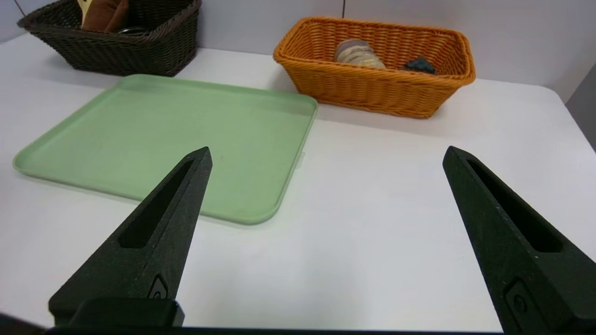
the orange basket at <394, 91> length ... 28.6 centimetres
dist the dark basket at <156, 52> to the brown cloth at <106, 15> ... 16.8 centimetres
